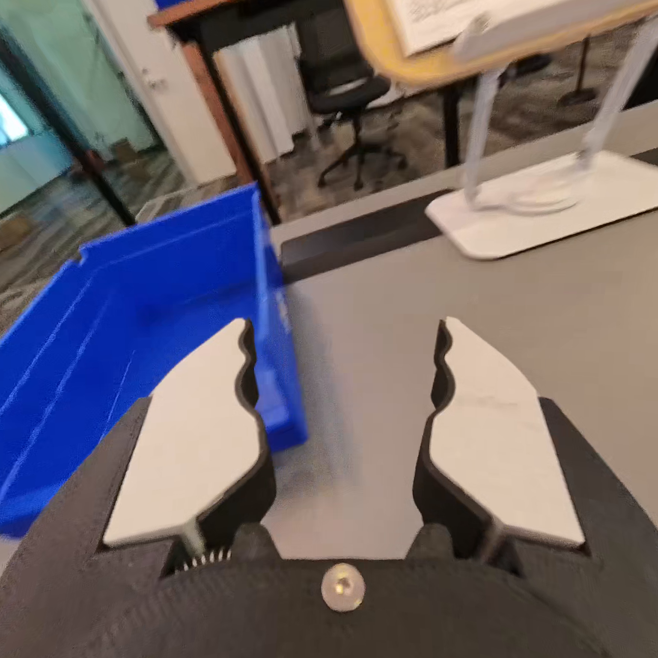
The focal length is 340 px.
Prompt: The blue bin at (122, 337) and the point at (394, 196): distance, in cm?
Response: 40.6

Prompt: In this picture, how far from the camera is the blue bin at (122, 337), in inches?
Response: 15.7

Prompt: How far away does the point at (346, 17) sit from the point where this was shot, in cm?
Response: 232.5

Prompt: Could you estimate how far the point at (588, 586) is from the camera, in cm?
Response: 4.8

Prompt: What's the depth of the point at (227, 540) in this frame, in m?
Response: 0.067

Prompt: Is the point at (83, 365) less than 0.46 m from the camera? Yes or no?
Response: Yes.

